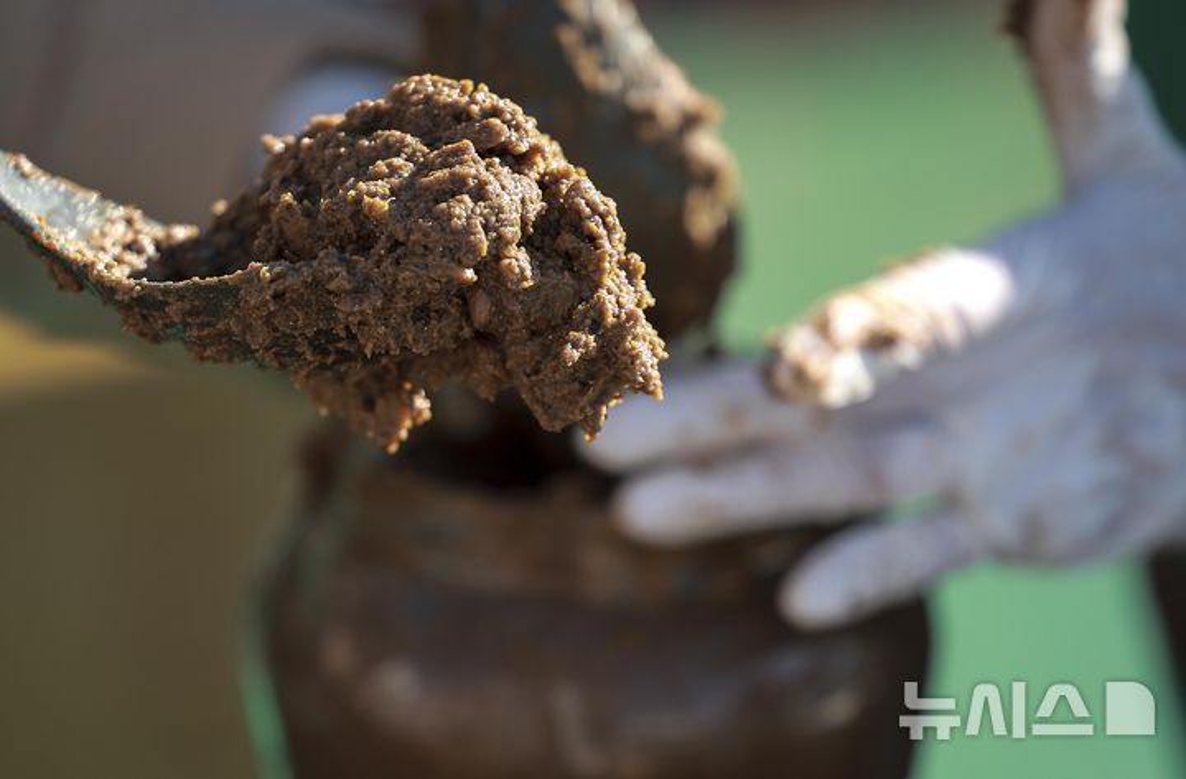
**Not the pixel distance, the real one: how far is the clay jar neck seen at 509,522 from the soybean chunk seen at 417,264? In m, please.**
Roughly 0.207 metres.

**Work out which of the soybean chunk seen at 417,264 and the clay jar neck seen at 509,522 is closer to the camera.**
Closer: the soybean chunk

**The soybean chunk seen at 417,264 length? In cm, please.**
Looks like 11.4 centimetres.

